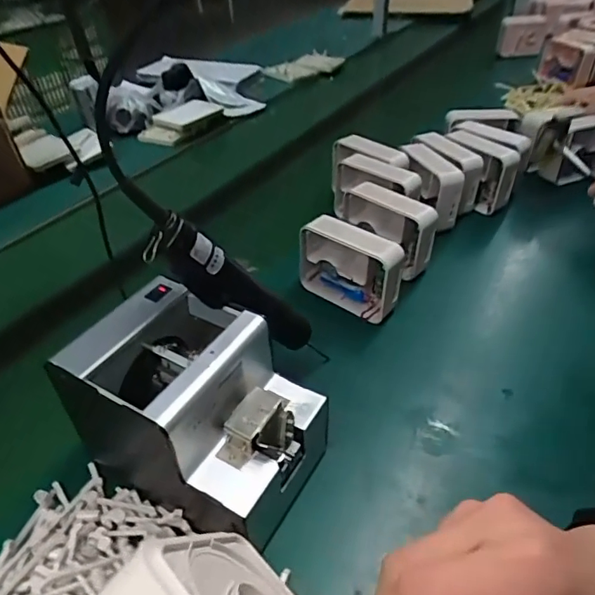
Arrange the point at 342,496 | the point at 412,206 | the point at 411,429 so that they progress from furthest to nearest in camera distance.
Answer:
the point at 412,206
the point at 411,429
the point at 342,496

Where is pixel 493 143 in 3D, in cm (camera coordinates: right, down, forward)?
(29.7, -23.3, 74.7)

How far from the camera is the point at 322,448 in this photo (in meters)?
0.47

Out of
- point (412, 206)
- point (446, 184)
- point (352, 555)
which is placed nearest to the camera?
point (352, 555)

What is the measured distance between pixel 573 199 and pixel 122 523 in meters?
0.80

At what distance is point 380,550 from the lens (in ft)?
1.33

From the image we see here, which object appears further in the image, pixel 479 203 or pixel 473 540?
pixel 479 203

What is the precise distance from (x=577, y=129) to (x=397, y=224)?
0.41 meters

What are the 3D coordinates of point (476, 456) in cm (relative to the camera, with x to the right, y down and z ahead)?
(16.8, 14.9, 46.3)

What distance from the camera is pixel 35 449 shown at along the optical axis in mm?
467

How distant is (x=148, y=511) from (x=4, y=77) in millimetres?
810

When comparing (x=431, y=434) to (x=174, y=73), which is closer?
(x=431, y=434)

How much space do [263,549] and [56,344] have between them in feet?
0.97

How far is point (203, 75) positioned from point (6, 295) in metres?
0.69

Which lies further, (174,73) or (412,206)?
(174,73)

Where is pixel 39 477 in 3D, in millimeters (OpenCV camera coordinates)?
(-241, 169, 462)

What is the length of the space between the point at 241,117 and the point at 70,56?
2.624 ft

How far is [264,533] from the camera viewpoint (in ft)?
1.32

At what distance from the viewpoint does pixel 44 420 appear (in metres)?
0.47

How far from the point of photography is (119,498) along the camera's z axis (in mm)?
432

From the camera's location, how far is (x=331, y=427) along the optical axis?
49.7cm

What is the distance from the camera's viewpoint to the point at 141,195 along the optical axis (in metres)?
0.36

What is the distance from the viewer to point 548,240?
2.509ft
